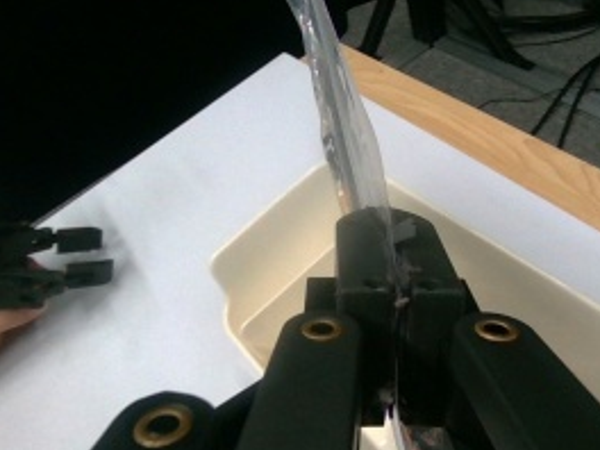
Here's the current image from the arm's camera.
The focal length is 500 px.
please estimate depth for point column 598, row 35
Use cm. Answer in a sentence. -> Point column 598, row 35 lies at roughly 136.7 cm from the camera.
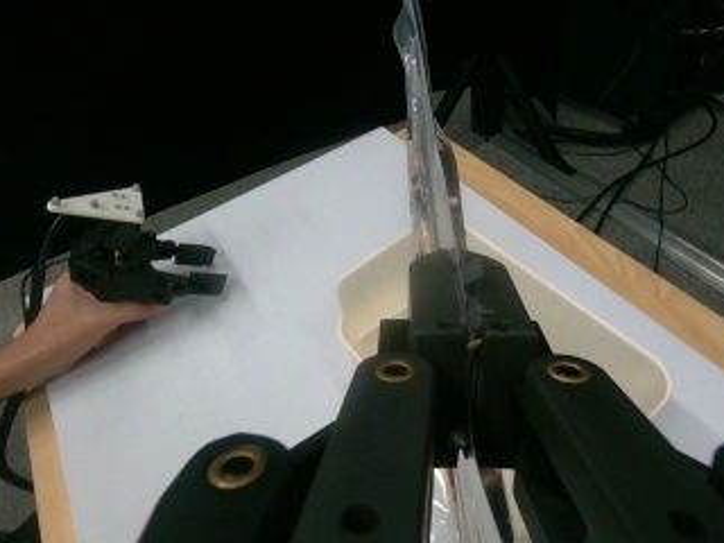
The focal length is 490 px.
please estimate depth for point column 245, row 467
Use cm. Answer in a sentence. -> Point column 245, row 467 lies at roughly 6.1 cm from the camera.
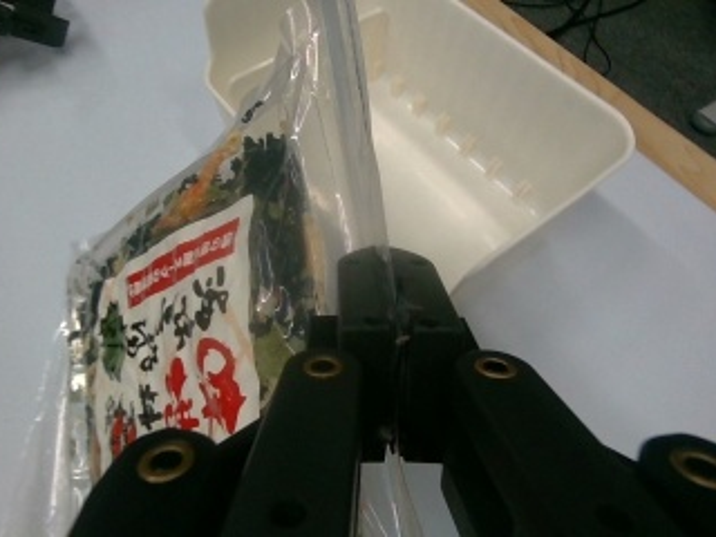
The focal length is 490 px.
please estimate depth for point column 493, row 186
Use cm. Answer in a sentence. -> Point column 493, row 186 lies at roughly 33.7 cm from the camera.
